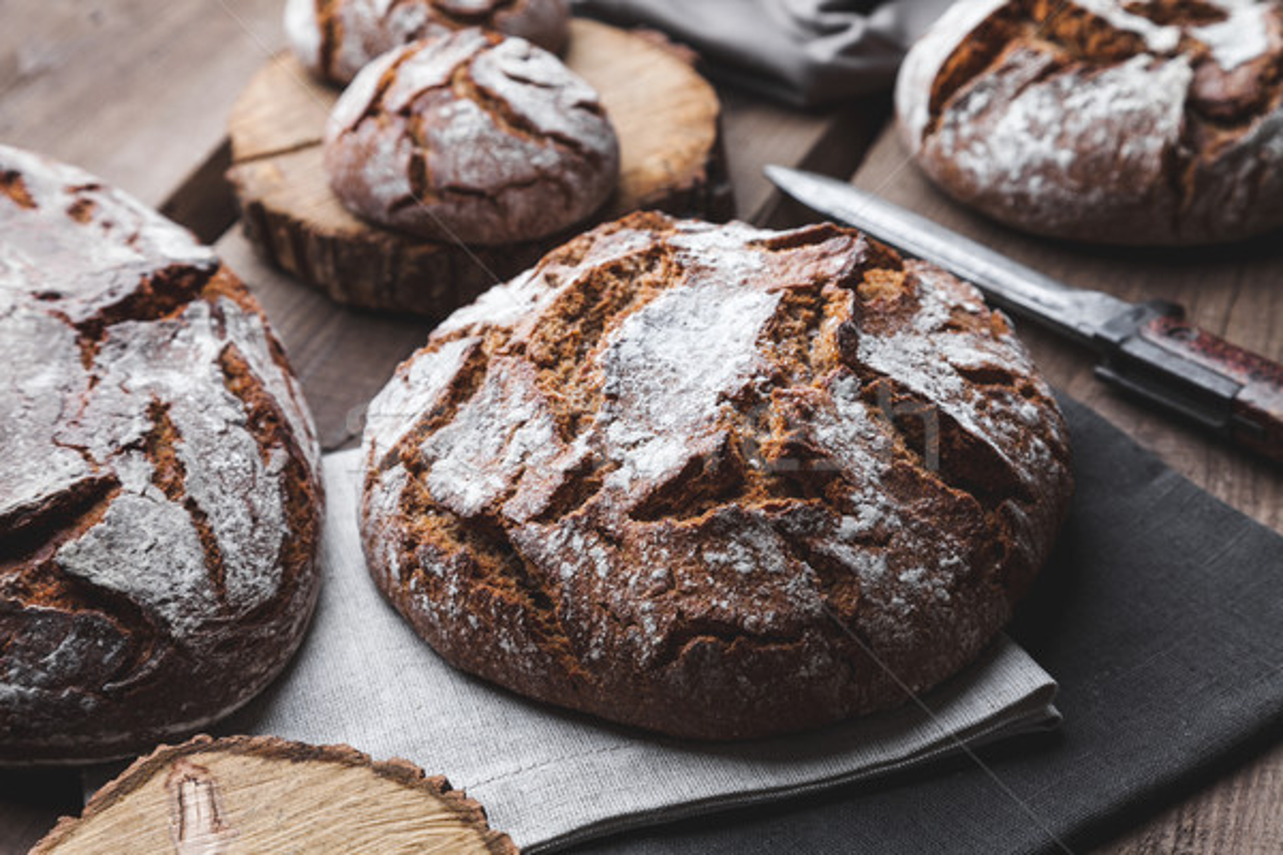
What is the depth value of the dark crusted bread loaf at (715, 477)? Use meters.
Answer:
About 0.543 m.
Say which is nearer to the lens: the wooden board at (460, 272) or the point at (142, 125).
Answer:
The wooden board at (460, 272).
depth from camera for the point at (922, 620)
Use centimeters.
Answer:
About 54.5 cm.
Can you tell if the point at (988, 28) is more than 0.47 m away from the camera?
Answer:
Yep.
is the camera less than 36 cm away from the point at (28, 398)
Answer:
Nope.
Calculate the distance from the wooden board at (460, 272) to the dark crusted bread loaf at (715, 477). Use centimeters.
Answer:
About 22.6 cm.
